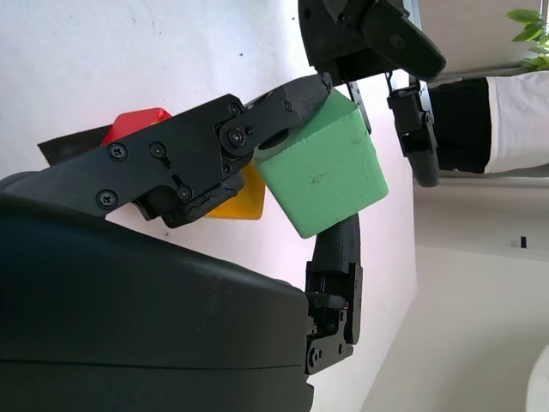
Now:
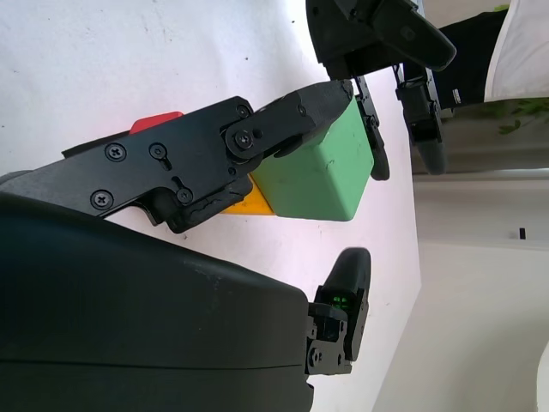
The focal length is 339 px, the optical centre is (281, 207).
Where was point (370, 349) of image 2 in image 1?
[360, 353]
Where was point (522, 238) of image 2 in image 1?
[523, 246]
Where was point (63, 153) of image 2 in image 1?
[40, 145]
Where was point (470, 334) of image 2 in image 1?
[464, 341]
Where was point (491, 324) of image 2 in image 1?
[486, 333]
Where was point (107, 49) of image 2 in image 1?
[91, 39]
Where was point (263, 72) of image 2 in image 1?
[258, 69]
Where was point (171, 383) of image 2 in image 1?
on the gripper
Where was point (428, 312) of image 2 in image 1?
[423, 317]
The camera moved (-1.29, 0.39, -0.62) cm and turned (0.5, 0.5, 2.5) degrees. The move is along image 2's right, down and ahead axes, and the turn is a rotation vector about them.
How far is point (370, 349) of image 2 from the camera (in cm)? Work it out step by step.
Match in image 1: (360, 353)
Lens distortion: small
Corrected for the turn = (360, 353) rotated by (-0.5, -0.5, -2.5) degrees = (364, 353)
Parallax in x = 364 - 370 = -6 px, too small to triangulate
Depth ≈ 61.4 cm
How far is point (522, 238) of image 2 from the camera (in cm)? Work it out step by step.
Match in image 1: (523, 246)
Lens distortion: small
Corrected for the turn = (523, 246) rotated by (-0.5, -0.5, -2.5) degrees = (520, 238)
Parallax in x = 520 - 522 = -2 px, too small to triangulate
Depth ≈ 162.9 cm
